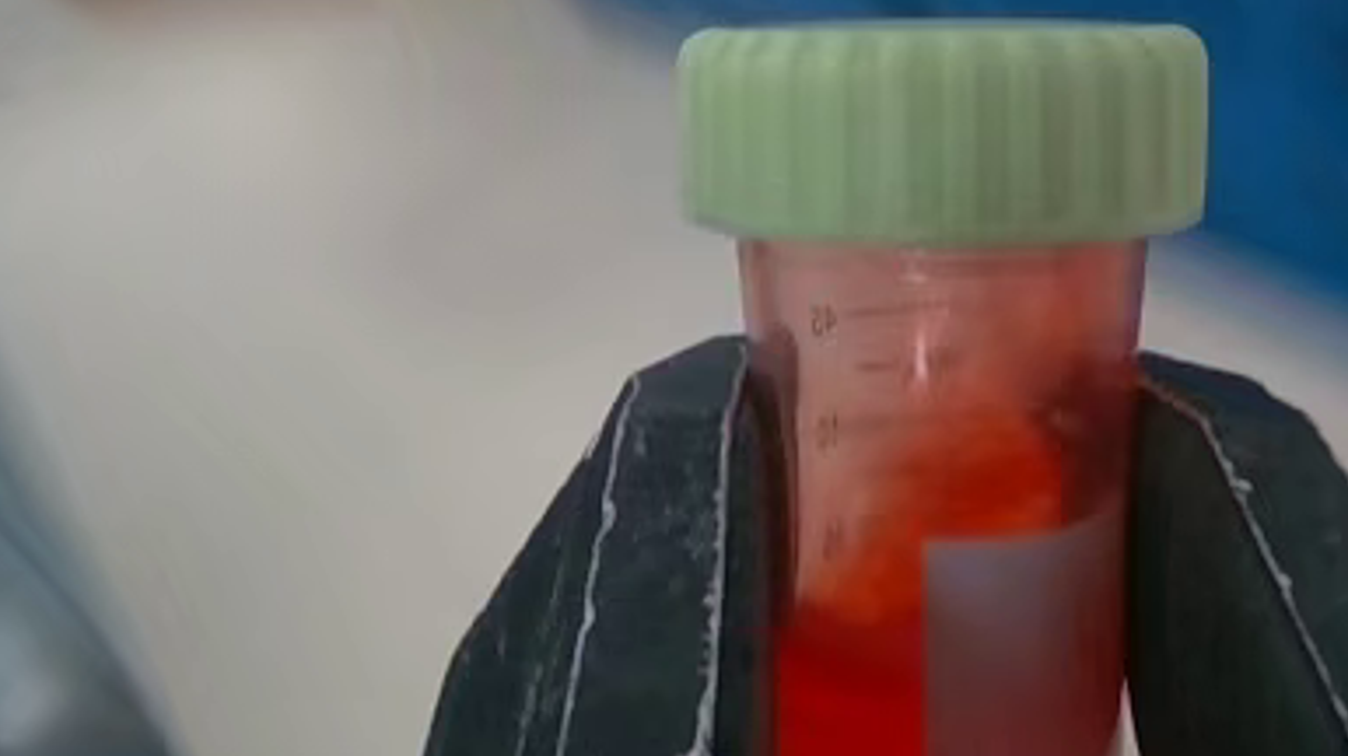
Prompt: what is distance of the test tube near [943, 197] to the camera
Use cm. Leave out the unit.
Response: 7.5

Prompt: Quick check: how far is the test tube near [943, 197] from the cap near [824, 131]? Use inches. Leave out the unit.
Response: 0.3

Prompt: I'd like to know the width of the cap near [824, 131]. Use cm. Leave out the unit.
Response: 1.2

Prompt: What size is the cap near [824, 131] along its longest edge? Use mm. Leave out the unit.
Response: 31

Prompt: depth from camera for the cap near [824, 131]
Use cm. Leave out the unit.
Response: 7.7

